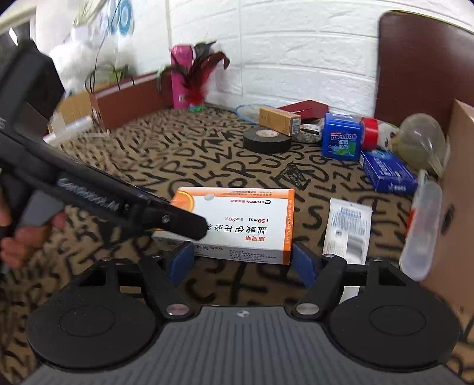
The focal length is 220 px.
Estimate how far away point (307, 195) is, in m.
0.23
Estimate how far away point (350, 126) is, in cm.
26.4
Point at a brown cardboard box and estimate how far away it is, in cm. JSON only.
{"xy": [280, 120], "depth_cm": 33.1}
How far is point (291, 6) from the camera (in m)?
0.32
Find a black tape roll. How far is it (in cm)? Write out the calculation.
Location: (259, 139)
Opposite edges: (243, 135), (290, 147)
Span in pixels = sqrt((290 - 243)**2 + (147 - 135)**2) = 49 px
Physical span ~ 7.4 cm
Distance = focal length * physical span / span in pixels = 220 * 7.4 / 49 = 33.2 cm
